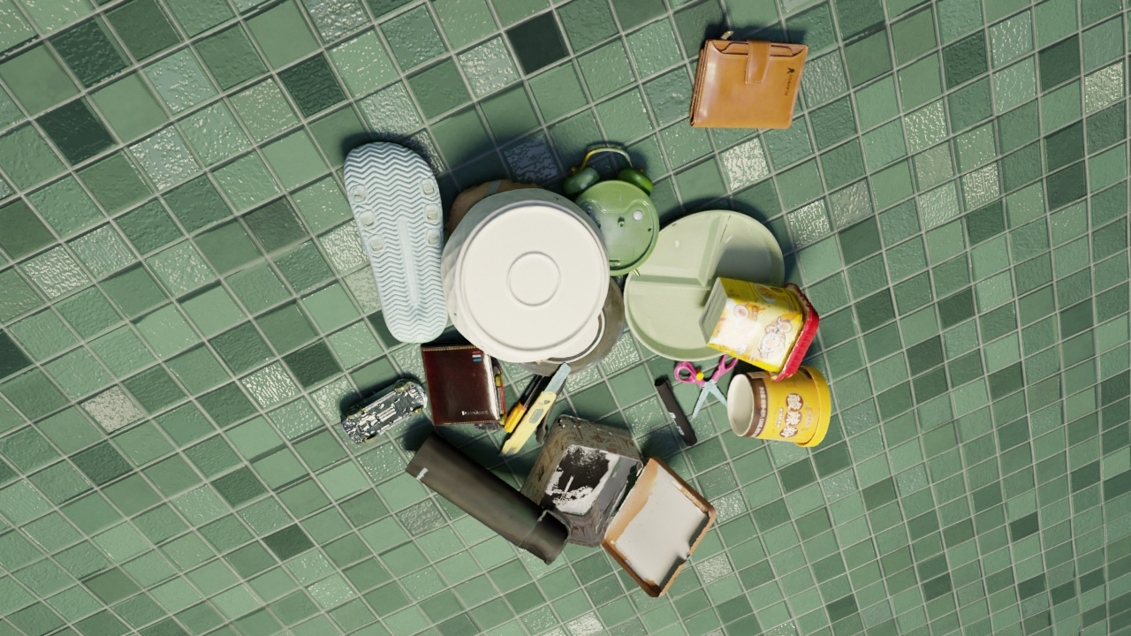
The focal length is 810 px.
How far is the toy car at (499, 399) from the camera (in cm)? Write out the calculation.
Endpoints: (497, 361), (479, 430)
Actual size: about 9.9 cm
Size in pixels = sqrt((497 - 479)^2 + (430 - 361)^2) = 71 px
Distance = focal length * actual size / size in pixels = 810 * 9.9 / 71 = 112.9 cm
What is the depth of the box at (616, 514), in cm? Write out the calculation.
Endpoints: (543, 444), (697, 547)
Actual size: about 27.4 cm
Size in pixels = sqrt((697 - 543)^2 + (547 - 444)^2) = 185 px
Distance = focal length * actual size / size in pixels = 810 * 27.4 / 185 = 120.0 cm
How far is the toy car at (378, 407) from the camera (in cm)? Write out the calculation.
Endpoints: (345, 432), (423, 388)
Actual size: about 12.2 cm
Size in pixels = sqrt((423 - 345)^2 + (432 - 388)^2) = 90 px
Distance = focal length * actual size / size in pixels = 810 * 12.2 / 90 = 109.8 cm
